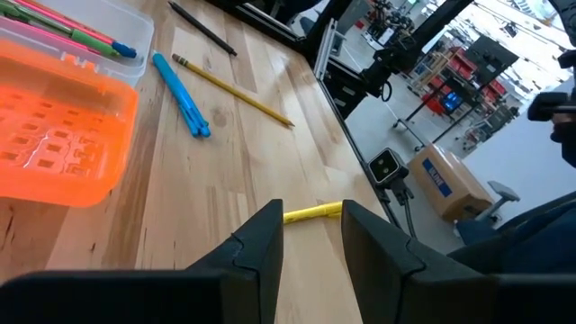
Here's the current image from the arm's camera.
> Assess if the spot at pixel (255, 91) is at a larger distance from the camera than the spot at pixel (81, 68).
yep
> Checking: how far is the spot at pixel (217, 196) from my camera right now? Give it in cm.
26.2 cm
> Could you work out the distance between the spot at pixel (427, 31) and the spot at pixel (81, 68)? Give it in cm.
77.7 cm
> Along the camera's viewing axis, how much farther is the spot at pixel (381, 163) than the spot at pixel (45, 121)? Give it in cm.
24.2 cm
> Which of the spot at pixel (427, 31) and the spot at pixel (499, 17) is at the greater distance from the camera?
the spot at pixel (499, 17)
